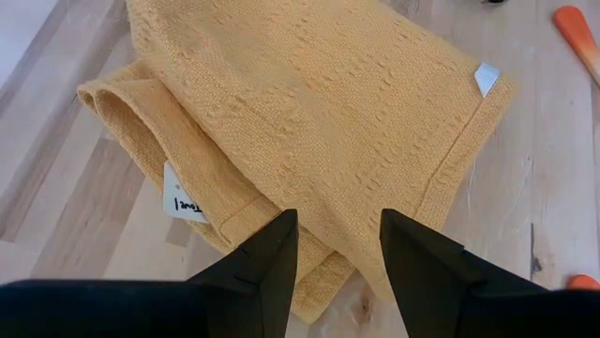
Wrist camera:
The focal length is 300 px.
Input: What's the depth of point <446, 146> in this frame?
Output: 18.0 cm.
Input: how far away is the white label at <183, 199> from the camera in this shot
Output: 16.3 cm.
Input: Check which of point <352, 192> and point <286, 318> is farther from the camera.
Output: Point <352, 192>.
